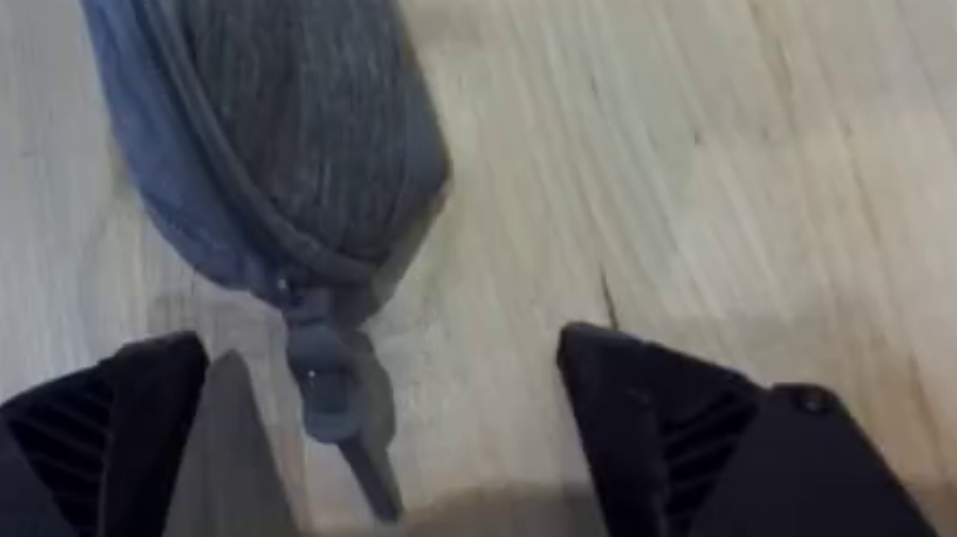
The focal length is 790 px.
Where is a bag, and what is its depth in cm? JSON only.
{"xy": [272, 91], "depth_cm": 16.8}
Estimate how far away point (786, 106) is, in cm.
20.8
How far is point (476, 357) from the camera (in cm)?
21.3
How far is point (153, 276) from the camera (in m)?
0.24
